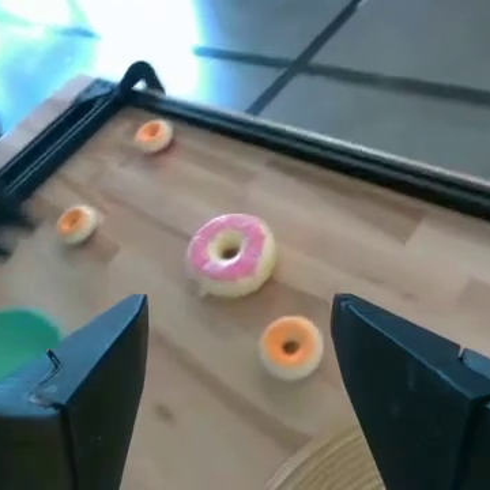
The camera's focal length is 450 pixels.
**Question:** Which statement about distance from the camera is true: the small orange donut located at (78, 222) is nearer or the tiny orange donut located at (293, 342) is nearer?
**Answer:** the tiny orange donut is nearer

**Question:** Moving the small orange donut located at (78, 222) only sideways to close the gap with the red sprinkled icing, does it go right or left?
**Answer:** right

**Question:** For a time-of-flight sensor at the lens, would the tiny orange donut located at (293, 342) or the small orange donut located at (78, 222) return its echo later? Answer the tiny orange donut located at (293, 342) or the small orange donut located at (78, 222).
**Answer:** the small orange donut

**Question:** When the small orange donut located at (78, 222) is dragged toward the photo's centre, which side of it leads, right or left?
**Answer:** right

